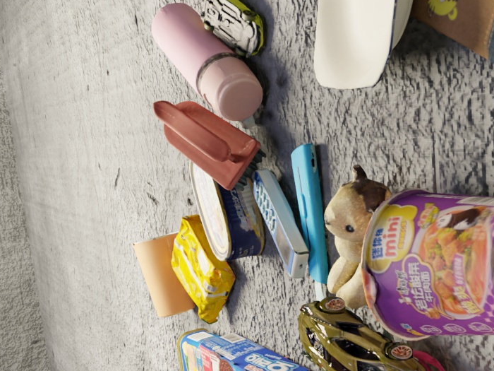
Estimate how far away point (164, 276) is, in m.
0.969
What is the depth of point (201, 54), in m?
0.743
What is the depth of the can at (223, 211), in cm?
80.3
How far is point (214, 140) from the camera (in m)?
0.708
